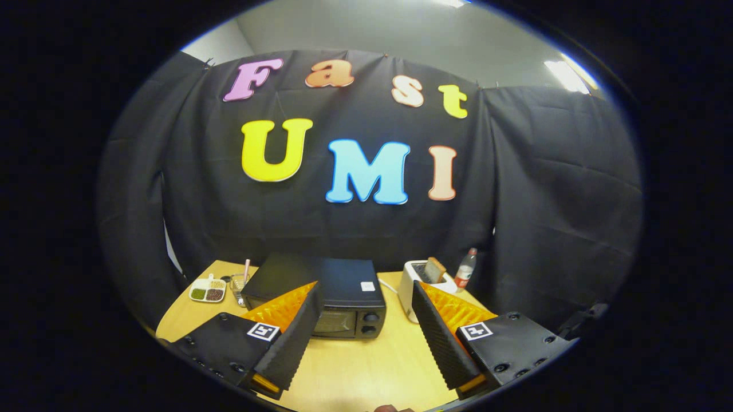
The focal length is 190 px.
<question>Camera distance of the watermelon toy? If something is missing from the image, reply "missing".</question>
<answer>missing</answer>
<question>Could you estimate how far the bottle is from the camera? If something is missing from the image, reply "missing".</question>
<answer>607mm</answer>
